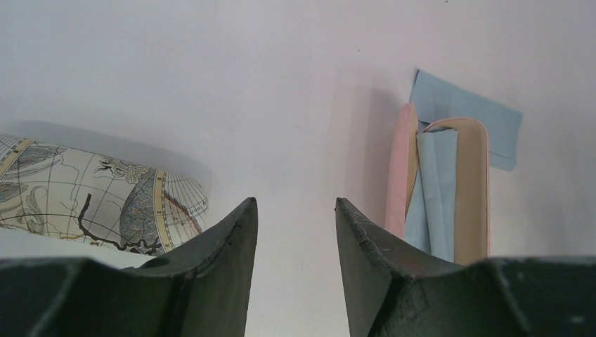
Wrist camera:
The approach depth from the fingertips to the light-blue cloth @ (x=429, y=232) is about 47 mm.
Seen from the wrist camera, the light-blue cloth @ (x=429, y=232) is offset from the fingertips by 117 mm right.
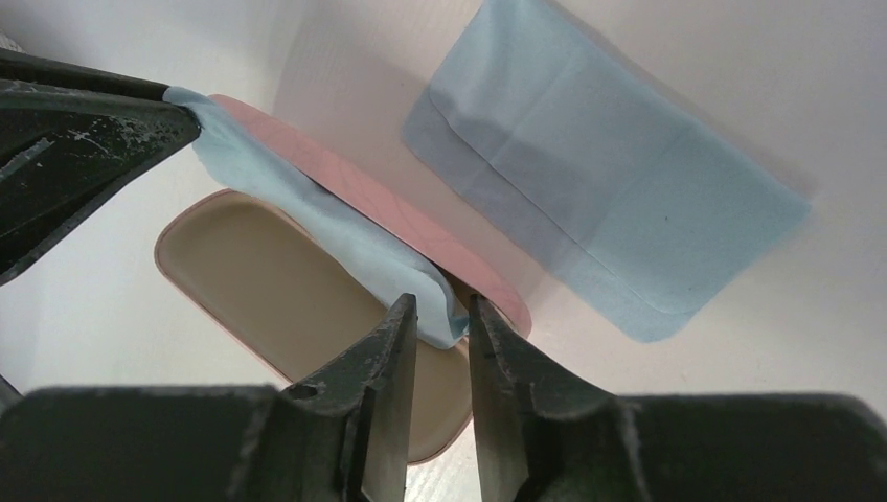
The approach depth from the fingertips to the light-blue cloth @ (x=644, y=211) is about 34 mm.
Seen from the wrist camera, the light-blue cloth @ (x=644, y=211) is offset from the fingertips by 75 mm right.
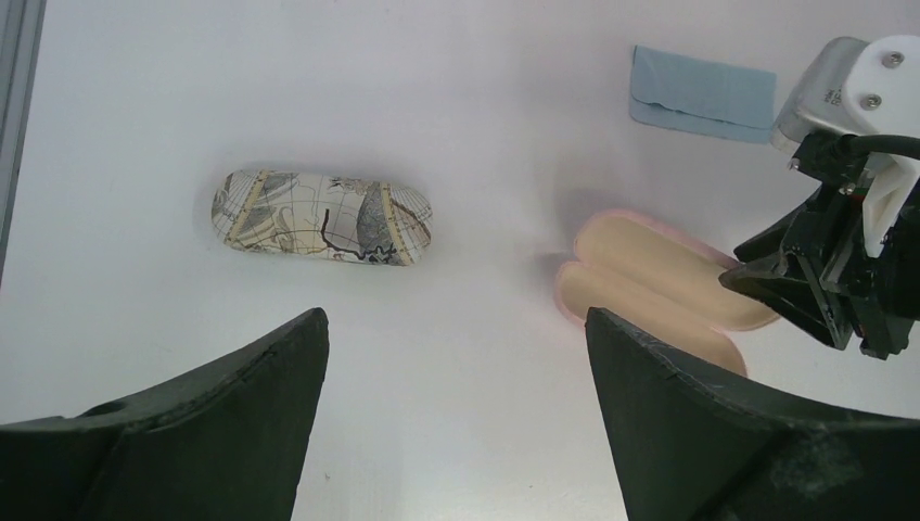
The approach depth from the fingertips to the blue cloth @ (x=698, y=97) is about 304 mm.
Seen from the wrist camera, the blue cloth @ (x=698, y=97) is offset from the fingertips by 217 mm right.
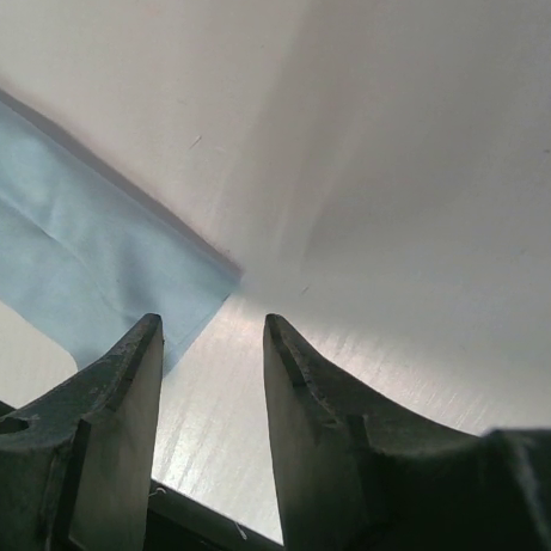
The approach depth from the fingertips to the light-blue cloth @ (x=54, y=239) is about 43 mm.
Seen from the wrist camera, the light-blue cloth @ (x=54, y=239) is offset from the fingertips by 57 mm left.
